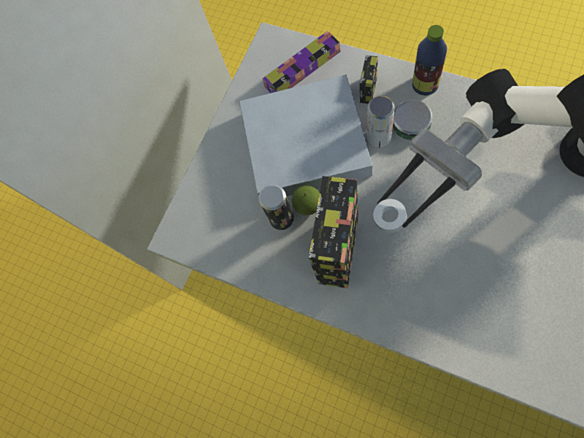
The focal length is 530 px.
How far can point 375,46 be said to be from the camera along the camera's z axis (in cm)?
212.0

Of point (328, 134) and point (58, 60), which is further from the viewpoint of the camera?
point (328, 134)

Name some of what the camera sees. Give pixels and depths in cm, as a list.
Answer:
- can (379, 121): 104.5 cm
- box (302, 63): 121.0 cm
- bottle (429, 62): 107.1 cm

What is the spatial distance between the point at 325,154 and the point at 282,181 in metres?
0.109

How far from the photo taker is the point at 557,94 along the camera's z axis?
0.886 metres

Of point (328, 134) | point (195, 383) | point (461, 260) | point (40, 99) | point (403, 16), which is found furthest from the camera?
point (403, 16)

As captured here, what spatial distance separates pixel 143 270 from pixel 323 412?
2.679ft

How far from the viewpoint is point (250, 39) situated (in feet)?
7.248

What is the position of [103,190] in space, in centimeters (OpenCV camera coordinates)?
(-44.7, -6.7, 124.5)

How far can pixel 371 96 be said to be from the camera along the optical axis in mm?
1165

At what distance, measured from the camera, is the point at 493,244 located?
105.9 cm

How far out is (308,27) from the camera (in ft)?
7.191

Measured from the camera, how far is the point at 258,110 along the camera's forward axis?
1167mm

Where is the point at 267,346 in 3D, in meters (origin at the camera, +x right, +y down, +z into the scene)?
(-0.083, 0.434, 1.789)

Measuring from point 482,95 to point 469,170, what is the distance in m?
0.148

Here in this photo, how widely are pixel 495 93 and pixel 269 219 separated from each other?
49.0cm

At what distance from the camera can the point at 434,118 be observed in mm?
1165

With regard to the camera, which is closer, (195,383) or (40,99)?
(40,99)
